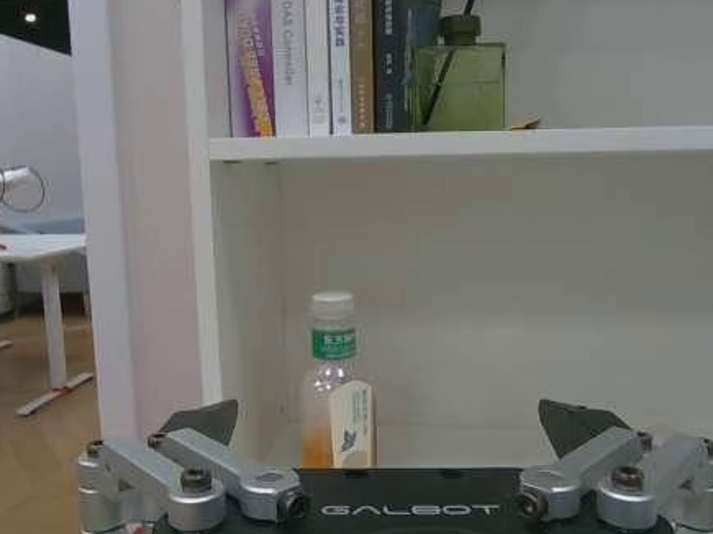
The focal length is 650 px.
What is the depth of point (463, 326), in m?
0.784
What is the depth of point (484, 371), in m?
0.788
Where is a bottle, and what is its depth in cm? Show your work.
Position in the image: (333, 336)
Edge pixels: (306, 377), (347, 382)
Apparent size = √((347 - 306)² + (382 - 377)²) = 41 px
True size ≈ 3.8 cm
Distance = focal length × true size / apparent size = 650 × 3.8 / 41 = 60.2 cm
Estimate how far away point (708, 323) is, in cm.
74.4
